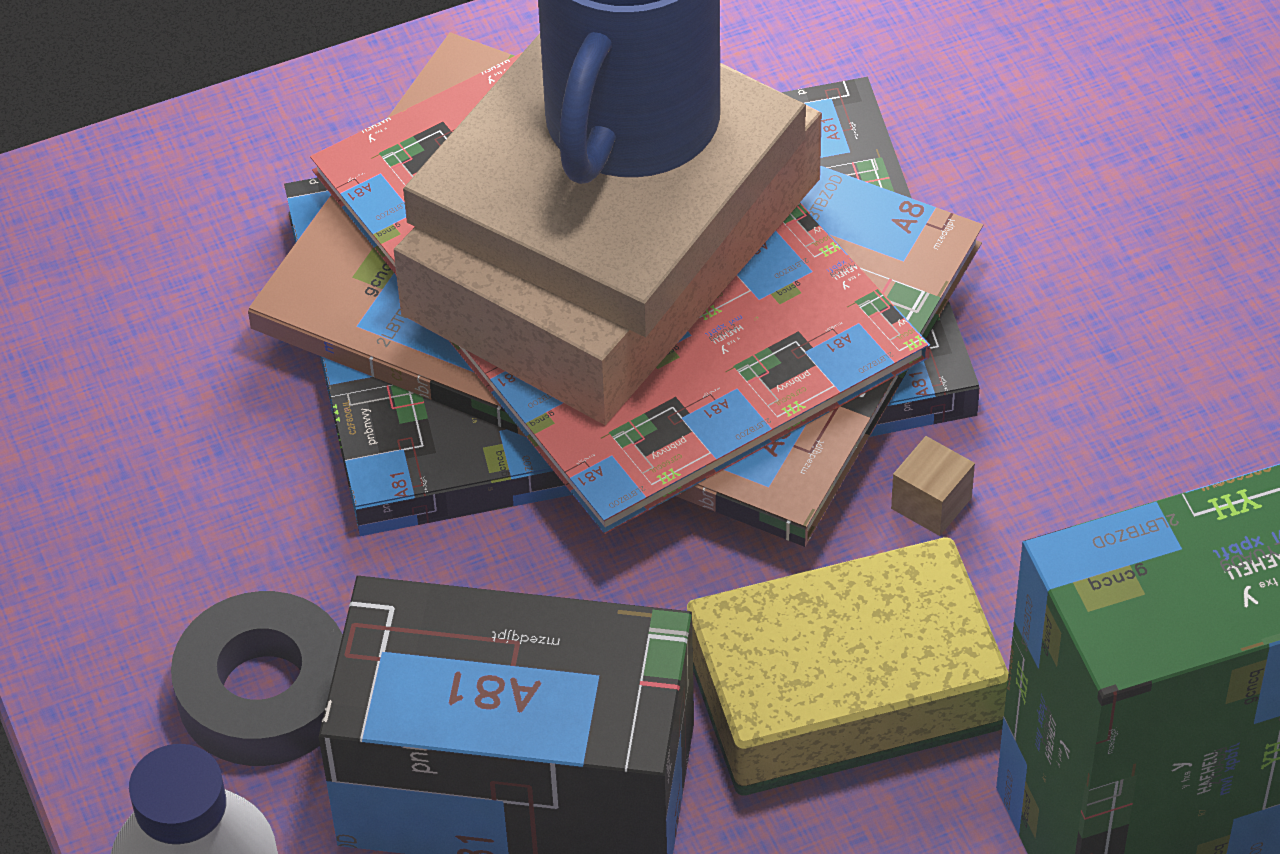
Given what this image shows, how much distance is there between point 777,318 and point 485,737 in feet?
0.80

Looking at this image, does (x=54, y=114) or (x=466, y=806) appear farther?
(x=54, y=114)

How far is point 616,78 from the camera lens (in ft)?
4.39

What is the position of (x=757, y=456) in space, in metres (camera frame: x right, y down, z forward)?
(0.045, 0.011, 1.390)

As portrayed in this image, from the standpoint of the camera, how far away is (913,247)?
1452 mm

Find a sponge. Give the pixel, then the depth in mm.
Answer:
(847,665), 1326 mm

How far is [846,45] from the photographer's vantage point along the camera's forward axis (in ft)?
5.13

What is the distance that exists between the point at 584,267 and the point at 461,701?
0.18m

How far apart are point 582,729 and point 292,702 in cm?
13.3

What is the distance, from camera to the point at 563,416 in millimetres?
1392

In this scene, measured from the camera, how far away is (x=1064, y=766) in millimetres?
1236

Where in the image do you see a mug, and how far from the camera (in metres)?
(630, 83), 1.339 metres

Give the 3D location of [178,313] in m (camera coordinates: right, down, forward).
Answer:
(-0.189, -0.046, 1.480)

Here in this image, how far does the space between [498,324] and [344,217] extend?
0.382 feet

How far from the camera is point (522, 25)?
1574 millimetres

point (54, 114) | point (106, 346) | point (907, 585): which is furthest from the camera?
point (54, 114)

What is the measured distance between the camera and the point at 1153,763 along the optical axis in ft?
3.99

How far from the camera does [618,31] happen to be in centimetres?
131.7

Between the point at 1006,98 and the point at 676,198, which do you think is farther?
the point at 1006,98
